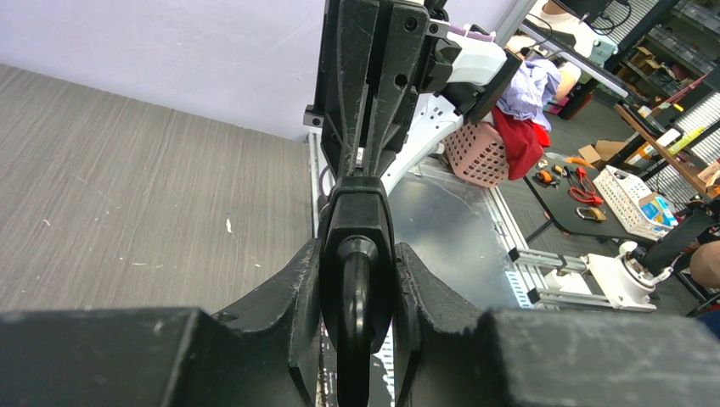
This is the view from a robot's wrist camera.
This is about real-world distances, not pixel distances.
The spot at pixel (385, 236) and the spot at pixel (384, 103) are one hundred twenty-one millimetres apart.
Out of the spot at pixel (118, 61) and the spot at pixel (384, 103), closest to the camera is the spot at pixel (384, 103).
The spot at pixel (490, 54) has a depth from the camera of four hundred eighty-seven millimetres.
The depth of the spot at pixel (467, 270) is eight hundred ten millimetres.
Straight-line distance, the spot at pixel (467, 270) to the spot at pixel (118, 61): eight hundred thirty-one millimetres.
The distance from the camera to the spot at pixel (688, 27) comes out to three thousand nine hundred two millimetres.
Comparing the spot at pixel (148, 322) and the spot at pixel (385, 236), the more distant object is the spot at pixel (385, 236).
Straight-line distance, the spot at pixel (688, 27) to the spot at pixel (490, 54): five thousand seventy-six millimetres.
